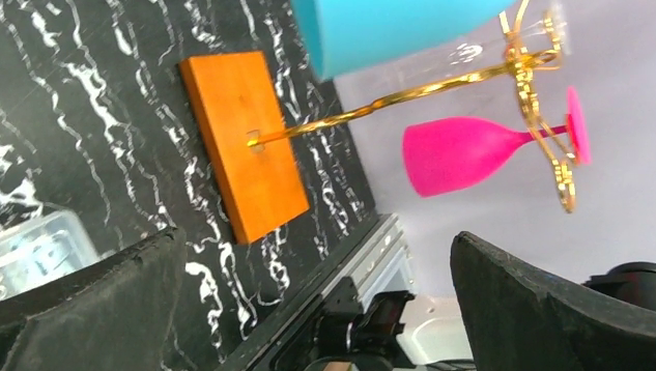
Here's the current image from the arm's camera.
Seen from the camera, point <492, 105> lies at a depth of 25.3 inches.
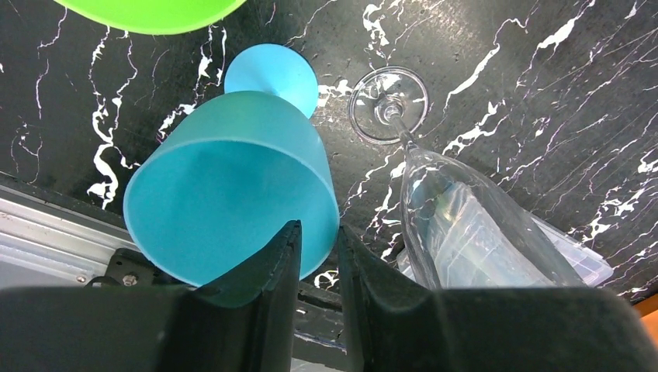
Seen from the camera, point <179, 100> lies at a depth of 10.7 inches.
